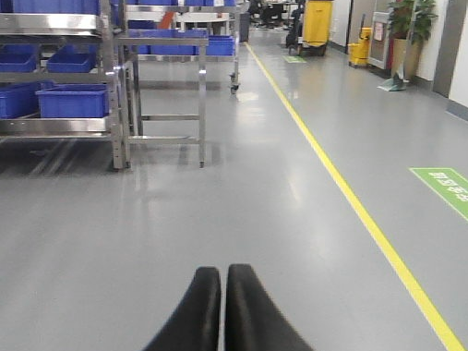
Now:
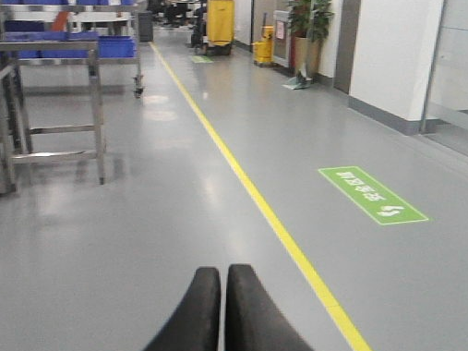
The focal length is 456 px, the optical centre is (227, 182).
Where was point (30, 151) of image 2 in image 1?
[140, 135]
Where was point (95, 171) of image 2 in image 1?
[196, 155]
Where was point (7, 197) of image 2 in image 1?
[123, 172]
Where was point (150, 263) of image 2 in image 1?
[244, 237]
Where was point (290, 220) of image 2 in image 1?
[377, 212]
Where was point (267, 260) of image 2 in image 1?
[353, 244]
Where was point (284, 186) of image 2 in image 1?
[373, 181]
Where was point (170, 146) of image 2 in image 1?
[263, 138]
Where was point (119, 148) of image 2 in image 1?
[216, 137]
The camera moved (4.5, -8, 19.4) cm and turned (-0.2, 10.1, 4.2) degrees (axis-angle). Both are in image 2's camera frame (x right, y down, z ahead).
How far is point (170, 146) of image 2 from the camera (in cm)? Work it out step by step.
Match in image 1: (263, 138)
Lens distortion: small
With the camera's turn undone = (263, 138) rotated by (0.2, -10.1, -4.2) degrees = (179, 137)
Parallax in x = 179 - 170 = 9 px, too small to triangulate
Depth ~ 327.0 cm
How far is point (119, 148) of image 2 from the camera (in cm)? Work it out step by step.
Match in image 1: (216, 137)
Lens distortion: small
With the camera's turn undone = (216, 137) rotated by (0.2, -10.1, -4.2) degrees = (131, 138)
Parallax in x = 131 - 119 = 12 px
Pixels from centre = 131 - 227 = -96 px
Depth = (focal length * move right - pixels from centre * move ahead) / parallax = (456 * 4.5 - (-96) * 19.4) / 12 = (2052 - (-1862.4)) / 12 = 3914.4 / 12 = 326.2 cm
